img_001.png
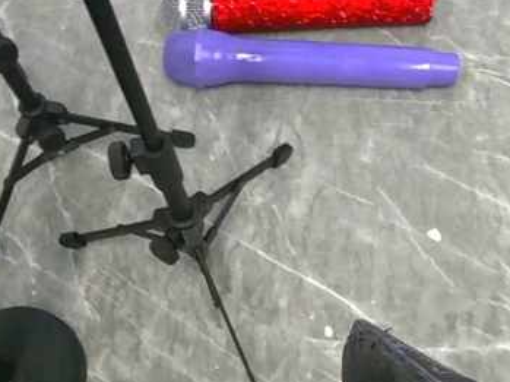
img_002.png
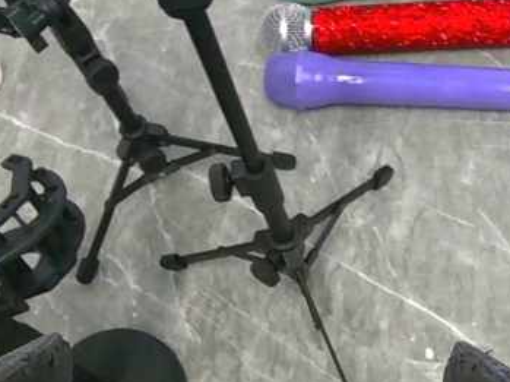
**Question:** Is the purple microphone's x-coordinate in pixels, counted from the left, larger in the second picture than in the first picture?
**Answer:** yes

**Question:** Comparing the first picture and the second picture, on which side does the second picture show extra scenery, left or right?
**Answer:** left

